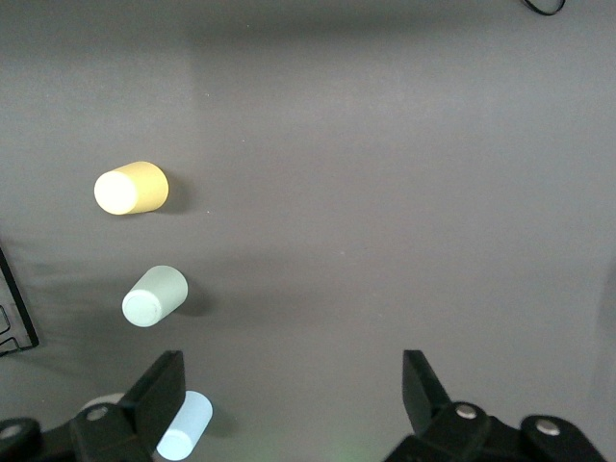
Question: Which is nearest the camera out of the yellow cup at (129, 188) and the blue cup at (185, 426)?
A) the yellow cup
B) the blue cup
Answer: A

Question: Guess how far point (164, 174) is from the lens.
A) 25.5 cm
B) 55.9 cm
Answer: B

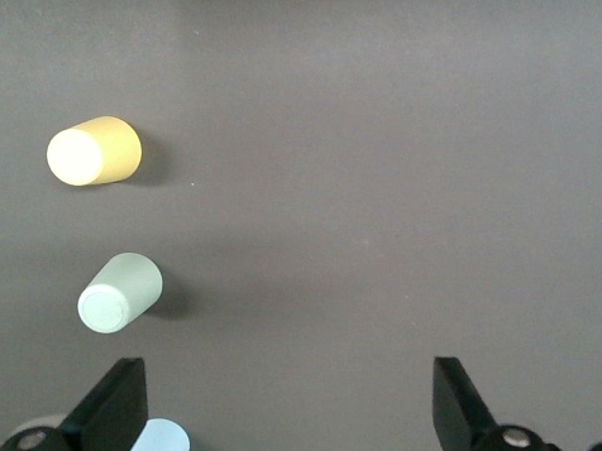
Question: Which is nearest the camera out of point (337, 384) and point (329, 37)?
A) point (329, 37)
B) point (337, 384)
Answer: A

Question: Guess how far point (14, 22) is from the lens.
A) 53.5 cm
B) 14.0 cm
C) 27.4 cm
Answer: A

